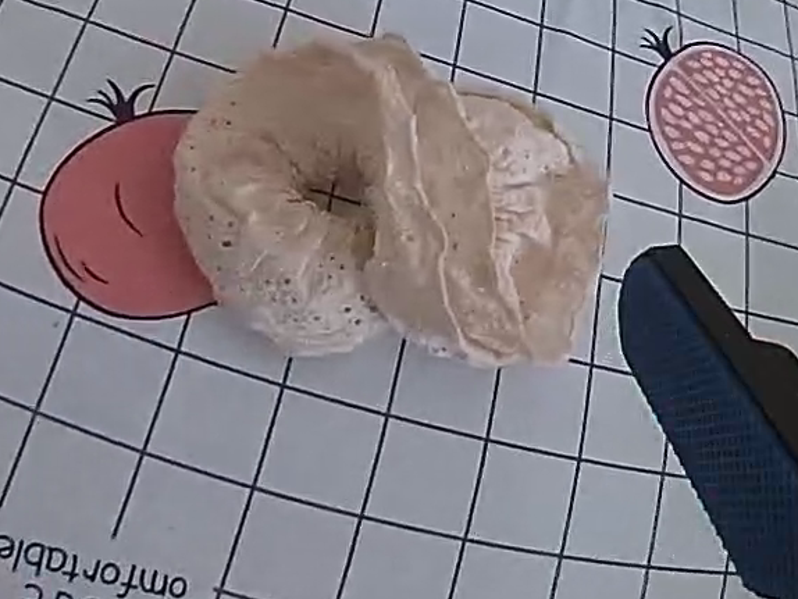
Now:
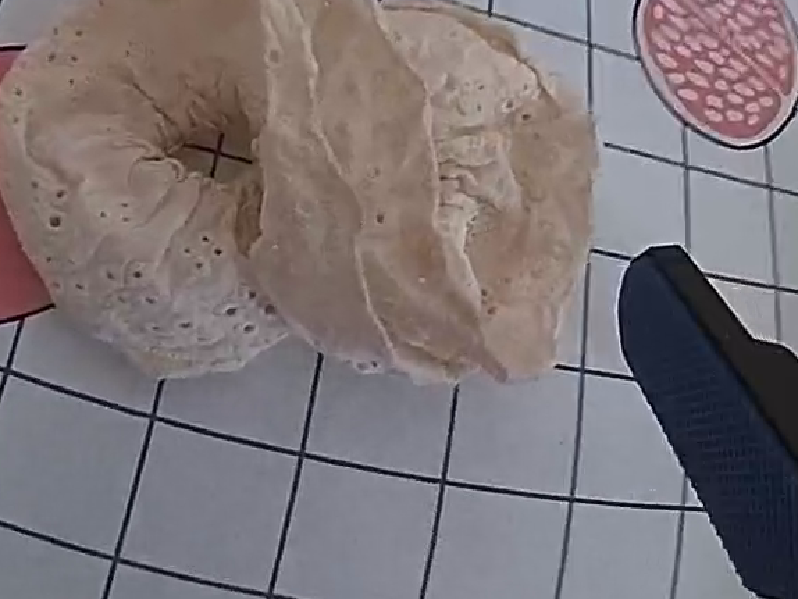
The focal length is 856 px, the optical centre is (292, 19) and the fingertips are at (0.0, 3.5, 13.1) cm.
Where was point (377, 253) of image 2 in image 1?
[453, 271]
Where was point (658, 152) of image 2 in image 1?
[658, 203]
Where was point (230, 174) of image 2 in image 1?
[344, 211]
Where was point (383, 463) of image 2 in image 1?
[445, 423]
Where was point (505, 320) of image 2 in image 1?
[536, 323]
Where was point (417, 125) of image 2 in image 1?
[482, 182]
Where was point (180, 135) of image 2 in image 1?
[307, 182]
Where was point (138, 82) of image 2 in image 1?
[278, 143]
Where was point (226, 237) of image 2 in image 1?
[347, 256]
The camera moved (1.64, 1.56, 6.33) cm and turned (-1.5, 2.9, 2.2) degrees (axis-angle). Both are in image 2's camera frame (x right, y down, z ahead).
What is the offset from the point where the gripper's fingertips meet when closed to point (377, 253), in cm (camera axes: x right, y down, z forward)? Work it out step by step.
Match in image 1: (453, 271)
Lens distortion: too large to triangulate
Estimated depth ≈ 13.6 cm
Right of the camera = (x - centre x) * depth / focal length = (377 - 292) * 13.6 / 856 = 1.4 cm
Down from the camera = (y - centre y) * depth / focal length = (253 - 19) * 13.6 / 856 = 3.7 cm
Offset = (right, down, depth) - fingertips = (1.4, 3.7, 13.6) - (0.0, 3.5, 13.1) = (1.4, 0.2, 0.5) cm
Between the fingers? yes
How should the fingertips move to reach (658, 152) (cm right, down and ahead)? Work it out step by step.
Match in image 1: (658, 203)
Lens distortion: too large to triangulate
Estimated depth ≈ 19.7 cm
Right of the camera ≈ 9.1 cm
Down from the camera ≈ 3.3 cm
Offset = (right, down, depth) - fingertips = (9.1, 3.3, 19.7) - (0.0, 3.5, 13.1) = (9.1, -0.2, 6.6) cm
Between the fingers? no
